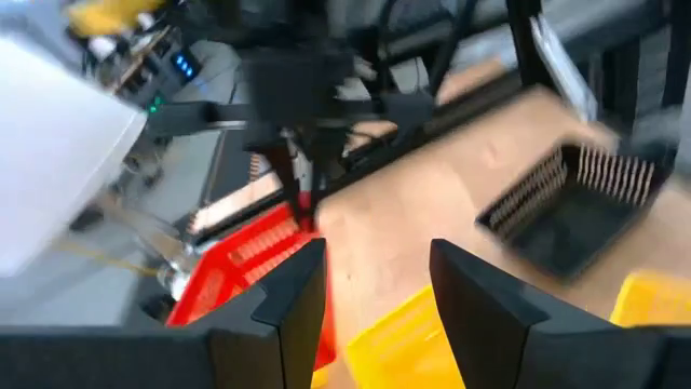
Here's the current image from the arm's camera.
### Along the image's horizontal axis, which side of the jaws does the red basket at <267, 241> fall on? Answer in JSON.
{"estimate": "left"}

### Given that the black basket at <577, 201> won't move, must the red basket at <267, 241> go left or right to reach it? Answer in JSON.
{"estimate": "right"}

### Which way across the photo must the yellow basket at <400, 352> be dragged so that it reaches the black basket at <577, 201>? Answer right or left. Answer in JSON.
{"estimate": "right"}

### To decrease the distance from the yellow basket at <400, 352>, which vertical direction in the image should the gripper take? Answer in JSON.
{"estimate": "down"}

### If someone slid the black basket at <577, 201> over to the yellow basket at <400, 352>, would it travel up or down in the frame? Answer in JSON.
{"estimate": "down"}

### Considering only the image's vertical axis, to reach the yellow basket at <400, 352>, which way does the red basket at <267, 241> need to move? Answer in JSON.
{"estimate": "down"}

